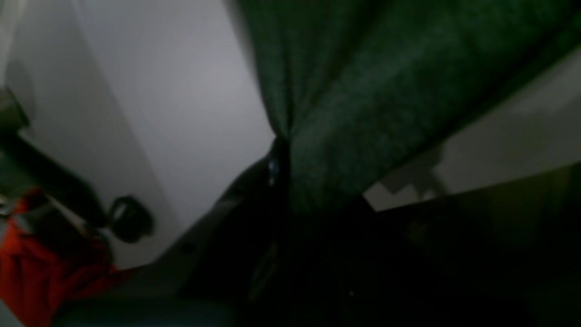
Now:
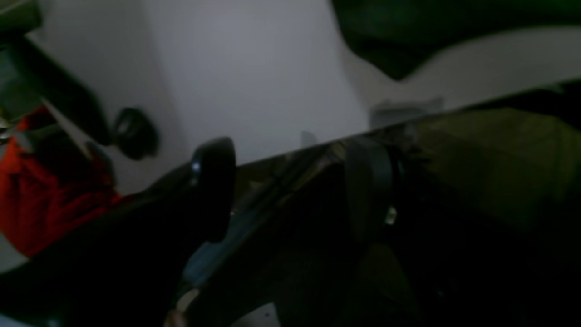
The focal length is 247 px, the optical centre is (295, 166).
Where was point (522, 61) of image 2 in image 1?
[466, 161]
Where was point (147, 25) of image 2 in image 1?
[133, 129]
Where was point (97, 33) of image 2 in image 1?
[87, 135]
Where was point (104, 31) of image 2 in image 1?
[94, 133]
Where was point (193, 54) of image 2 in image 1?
[178, 152]
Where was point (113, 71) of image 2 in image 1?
[105, 165]
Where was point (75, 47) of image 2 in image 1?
[68, 145]
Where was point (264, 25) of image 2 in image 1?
[238, 130]
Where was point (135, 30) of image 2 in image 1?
[123, 133]
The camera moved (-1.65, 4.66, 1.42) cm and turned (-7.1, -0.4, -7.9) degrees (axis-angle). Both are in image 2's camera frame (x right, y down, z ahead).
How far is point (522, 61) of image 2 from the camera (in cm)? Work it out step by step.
In image 1: (466, 161)
Lens distortion: small
Corrected for the turn = (466, 161) rotated by (7.1, 0.4, 7.9) degrees = (470, 154)
Shift in y = 154 − 61 = 93 px
Pixels from centre = 154 − 166 = -12 px
Depth = (focal length × move down − pixels from centre × move ahead) ÷ shift = (247 × 4.66 − (-12) × 1.42) ÷ 93 = (1151.02 − (-17.04)) ÷ 93 = 1168.06 ÷ 93 = 12.6 cm
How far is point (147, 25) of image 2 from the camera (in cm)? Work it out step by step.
In image 1: (133, 129)
Lens distortion: small
Corrected for the turn = (133, 129) rotated by (7.1, 0.4, 7.9) degrees = (139, 75)
Shift in y = 75 − 25 = 50 px
Pixels from centre = 75 − 166 = -91 px
Depth = (focal length × move down − pixels from centre × move ahead) ÷ shift = (247 × 4.66 − (-91) × 1.42) ÷ 50 = (1151.02 − (-129.22)) ÷ 50 = 1280.24 ÷ 50 = 25.6 cm
